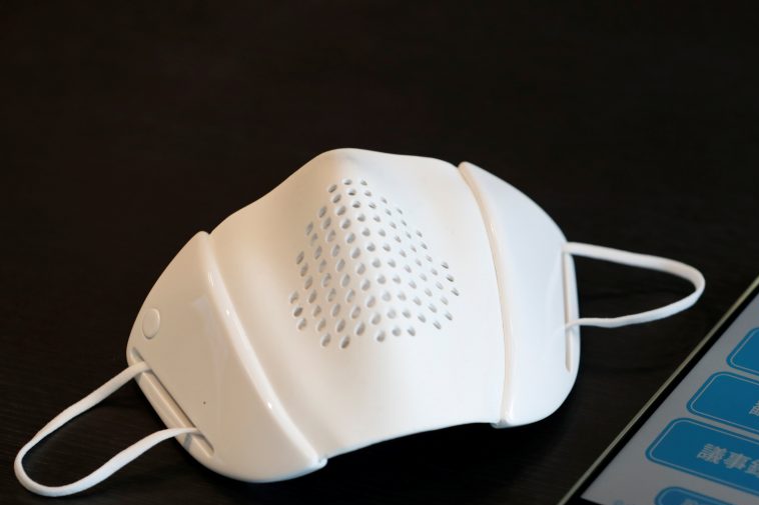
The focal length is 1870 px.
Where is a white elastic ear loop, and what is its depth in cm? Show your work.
Location: (113, 461)
Edges: (23, 483), (147, 369)
Size in the image = sqrt((147 - 23)**2 + (483 - 369)**2) = 168 px
Real size ~ 5.6 cm
Depth = focal length * real size / size in the image = 1870 * 5.6 / 168 = 62.3 cm
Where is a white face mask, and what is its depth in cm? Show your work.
Location: (357, 318)
Edges: (19, 452), (691, 267)
Size in the image = sqrt((691 - 19)**2 + (452 - 267)**2) = 697 px
Real size ~ 23.2 cm
Depth = focal length * real size / size in the image = 1870 * 23.2 / 697 = 62.2 cm
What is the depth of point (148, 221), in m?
0.75
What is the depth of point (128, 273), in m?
0.72
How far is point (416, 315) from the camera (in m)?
0.61
